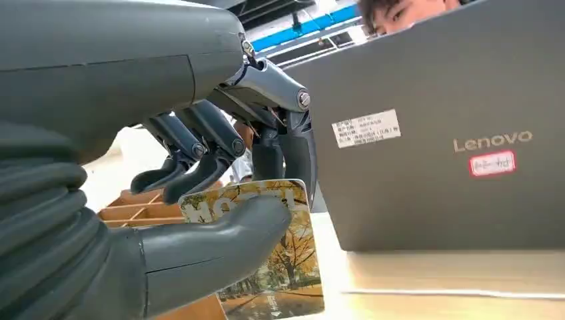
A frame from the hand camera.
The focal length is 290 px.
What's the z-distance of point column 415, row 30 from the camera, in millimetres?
244
